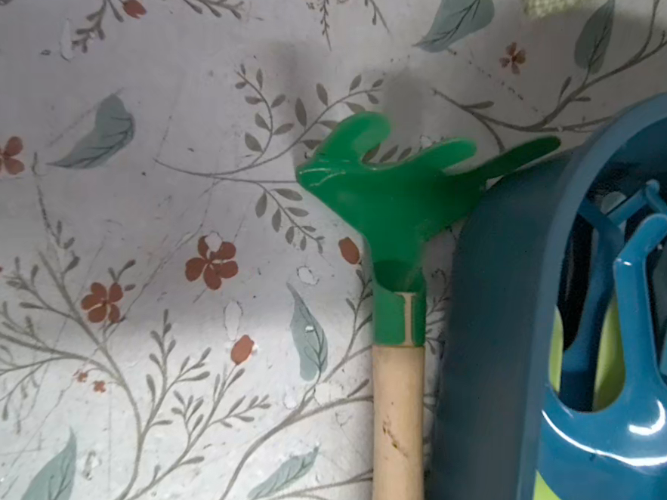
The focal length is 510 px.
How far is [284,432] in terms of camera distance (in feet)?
0.562

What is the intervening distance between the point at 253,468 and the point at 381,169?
0.105m

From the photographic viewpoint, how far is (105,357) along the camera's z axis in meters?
0.155

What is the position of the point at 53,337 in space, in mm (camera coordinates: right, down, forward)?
(-86, 25, 151)

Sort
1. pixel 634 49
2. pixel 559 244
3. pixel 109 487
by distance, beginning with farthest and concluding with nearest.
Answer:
1. pixel 634 49
2. pixel 109 487
3. pixel 559 244

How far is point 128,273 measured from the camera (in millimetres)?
157

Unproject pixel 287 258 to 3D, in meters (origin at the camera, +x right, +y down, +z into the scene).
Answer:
(-0.016, 0.003, 0.171)

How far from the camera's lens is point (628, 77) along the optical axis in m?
0.209

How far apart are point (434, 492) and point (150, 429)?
9.7 centimetres

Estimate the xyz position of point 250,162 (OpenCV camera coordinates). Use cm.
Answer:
(-2.8, -2.6, 16.7)

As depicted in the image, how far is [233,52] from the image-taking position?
0.166 metres

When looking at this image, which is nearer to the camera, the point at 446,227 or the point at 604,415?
the point at 604,415

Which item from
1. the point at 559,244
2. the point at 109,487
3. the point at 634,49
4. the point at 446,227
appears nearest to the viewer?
the point at 559,244

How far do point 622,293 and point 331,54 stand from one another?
0.118m

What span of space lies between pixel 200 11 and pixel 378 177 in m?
0.075

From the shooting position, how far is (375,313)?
0.169m

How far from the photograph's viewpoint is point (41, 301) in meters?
0.150

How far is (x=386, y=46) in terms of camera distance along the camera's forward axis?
0.180 metres

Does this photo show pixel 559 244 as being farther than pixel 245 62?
No

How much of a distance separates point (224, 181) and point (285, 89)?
3.5cm

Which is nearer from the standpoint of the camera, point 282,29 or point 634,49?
point 282,29

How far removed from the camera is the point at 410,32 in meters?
0.183

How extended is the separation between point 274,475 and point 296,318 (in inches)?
2.04
